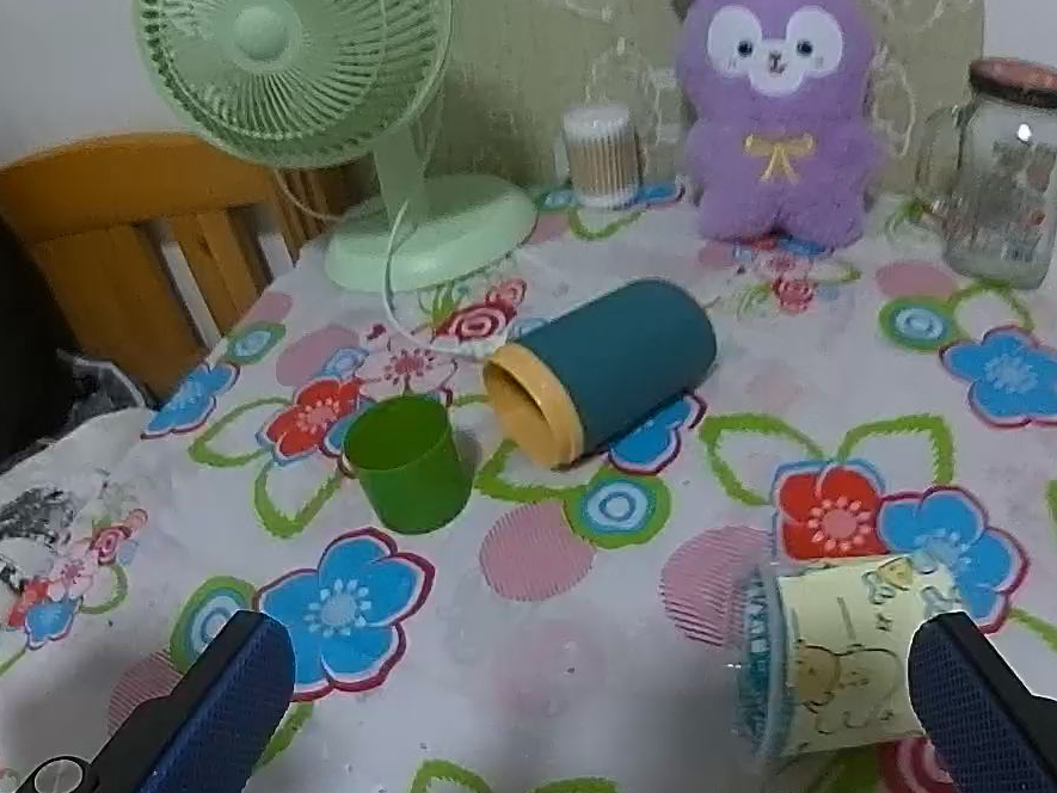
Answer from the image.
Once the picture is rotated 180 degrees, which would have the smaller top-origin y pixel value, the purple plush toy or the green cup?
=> The green cup.
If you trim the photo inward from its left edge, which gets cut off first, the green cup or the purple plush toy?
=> The green cup.
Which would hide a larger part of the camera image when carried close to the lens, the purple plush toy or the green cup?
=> The purple plush toy.
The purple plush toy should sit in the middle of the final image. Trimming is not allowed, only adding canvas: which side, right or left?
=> Right.
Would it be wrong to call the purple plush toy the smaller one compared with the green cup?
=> Yes.
